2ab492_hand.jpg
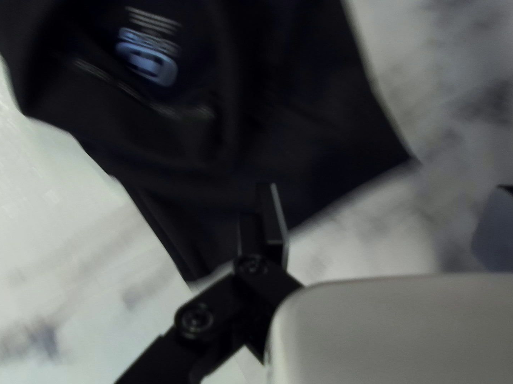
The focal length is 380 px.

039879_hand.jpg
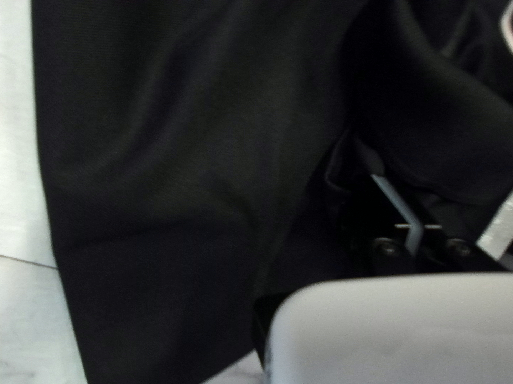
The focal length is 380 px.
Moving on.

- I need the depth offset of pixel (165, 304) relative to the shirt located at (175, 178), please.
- about 23 mm
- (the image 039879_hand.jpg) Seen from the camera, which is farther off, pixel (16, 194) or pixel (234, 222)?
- pixel (234, 222)
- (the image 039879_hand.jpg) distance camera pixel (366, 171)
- about 175 mm
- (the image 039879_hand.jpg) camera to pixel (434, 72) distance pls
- about 148 mm
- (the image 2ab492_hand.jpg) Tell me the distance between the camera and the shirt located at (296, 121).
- about 329 mm
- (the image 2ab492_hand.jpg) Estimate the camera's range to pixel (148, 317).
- about 351 mm
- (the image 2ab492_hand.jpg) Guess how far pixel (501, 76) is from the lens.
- about 400 mm
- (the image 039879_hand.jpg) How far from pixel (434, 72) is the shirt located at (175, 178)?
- about 104 mm
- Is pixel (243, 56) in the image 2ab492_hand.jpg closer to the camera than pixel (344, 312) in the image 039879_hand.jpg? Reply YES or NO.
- NO
